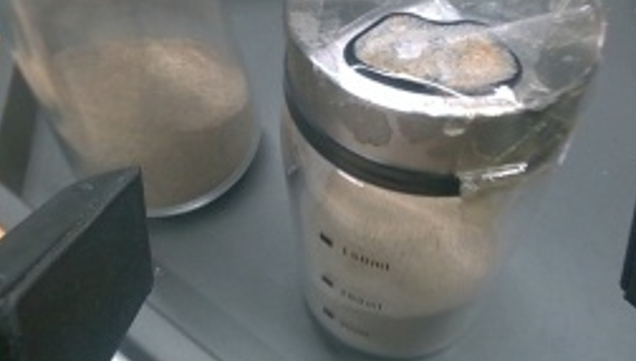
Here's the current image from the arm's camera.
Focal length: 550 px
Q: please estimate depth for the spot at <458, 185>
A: Around 8.4 cm.
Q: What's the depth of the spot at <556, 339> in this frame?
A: Around 15.4 cm.
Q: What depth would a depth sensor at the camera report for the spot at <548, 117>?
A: Around 7.6 cm.
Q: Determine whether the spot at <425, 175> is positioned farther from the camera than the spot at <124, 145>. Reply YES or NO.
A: NO.
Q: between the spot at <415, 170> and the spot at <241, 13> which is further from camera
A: The spot at <241, 13>.
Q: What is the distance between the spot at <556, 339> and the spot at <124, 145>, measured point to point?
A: Around 13.1 cm.
